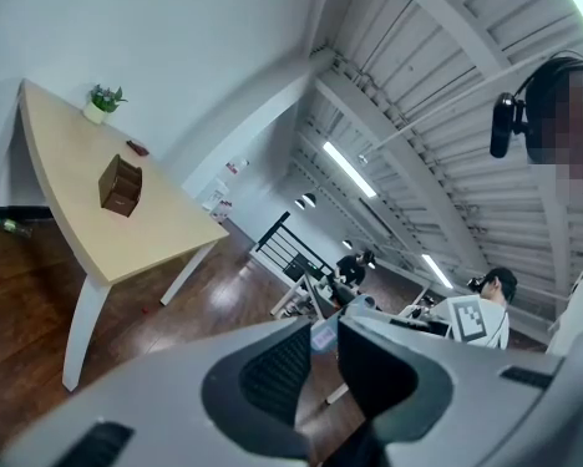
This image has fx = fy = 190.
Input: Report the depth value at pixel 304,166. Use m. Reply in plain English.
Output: The distance from the camera to pixel 304,166 is 3.59m.
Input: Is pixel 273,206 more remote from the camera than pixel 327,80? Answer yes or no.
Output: yes
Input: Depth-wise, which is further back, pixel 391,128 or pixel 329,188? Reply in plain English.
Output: Between pixel 391,128 and pixel 329,188, the object deeper in the scene is pixel 329,188.
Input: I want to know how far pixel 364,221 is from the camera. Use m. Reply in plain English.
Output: The camera sees pixel 364,221 at a depth of 3.59m.
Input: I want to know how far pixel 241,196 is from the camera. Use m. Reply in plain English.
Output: The depth of pixel 241,196 is 3.59m.
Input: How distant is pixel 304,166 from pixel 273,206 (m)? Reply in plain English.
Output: A straight line from pixel 273,206 to pixel 304,166 would be 1.00m long.
